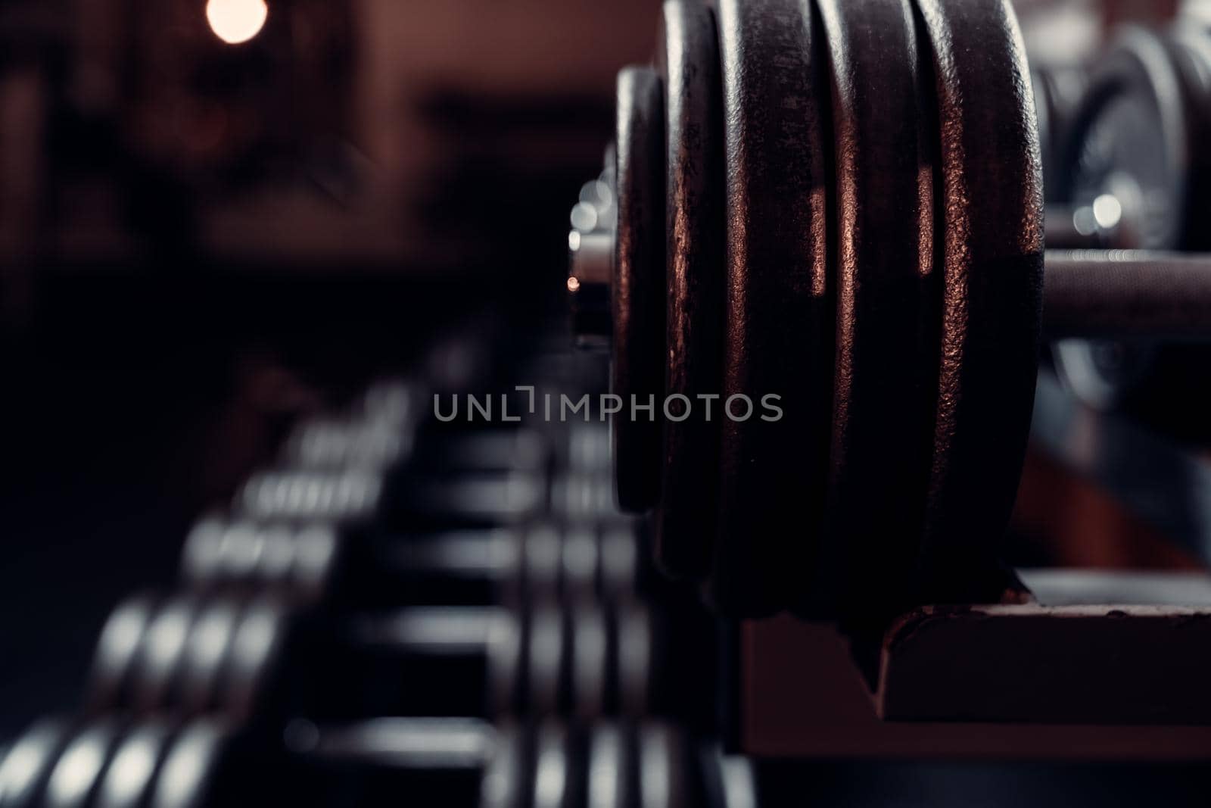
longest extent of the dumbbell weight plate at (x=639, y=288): 146 mm
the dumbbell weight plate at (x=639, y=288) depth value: 446 mm
